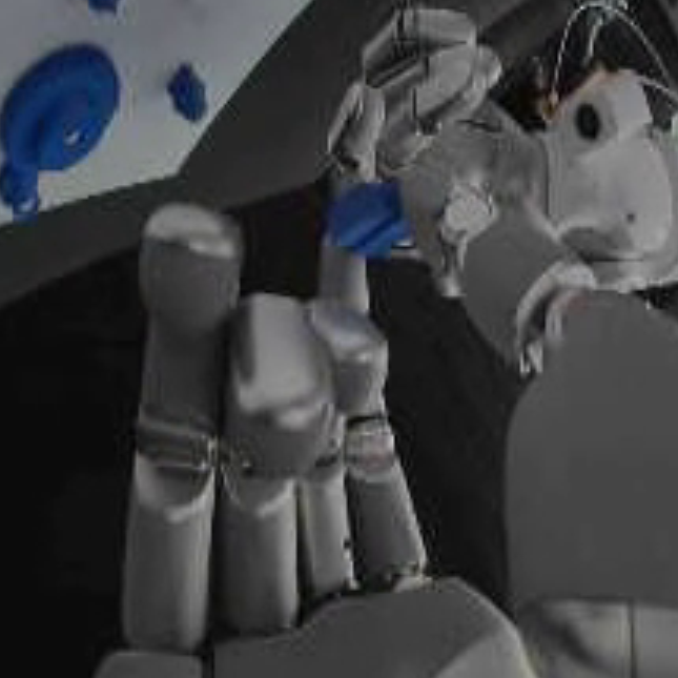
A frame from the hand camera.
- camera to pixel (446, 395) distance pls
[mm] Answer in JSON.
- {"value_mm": 1631}
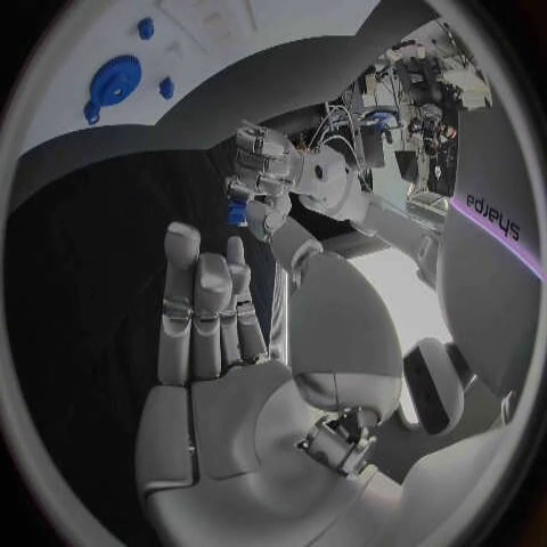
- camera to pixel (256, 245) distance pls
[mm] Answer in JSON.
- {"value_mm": 2127}
